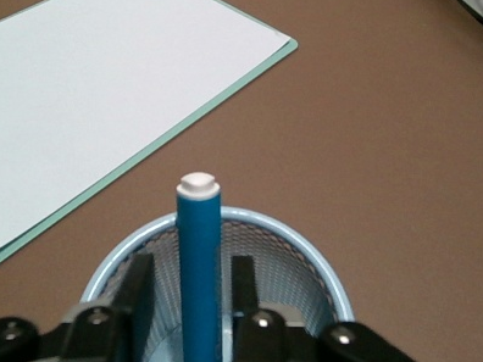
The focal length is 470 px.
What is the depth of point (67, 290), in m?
0.254
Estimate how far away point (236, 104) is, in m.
0.357
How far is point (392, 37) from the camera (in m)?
0.417
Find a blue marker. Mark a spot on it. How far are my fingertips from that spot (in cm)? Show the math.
Where the fingertips would meet: pixel (195, 284), depth ≈ 16.4 cm
Blue marker: pixel (199, 295), depth ≈ 13.4 cm
Ahead = object depth − fingertip depth = 13.4 − 16.4 = -3.0 cm
Right of the fingertips ≈ 0.3 cm
Down from the fingertips ≈ -0.8 cm
Total distance = √(ahead² + right² + down²) = √((-3.0)² + 0.3² + (-0.8)²) = 3.1 cm
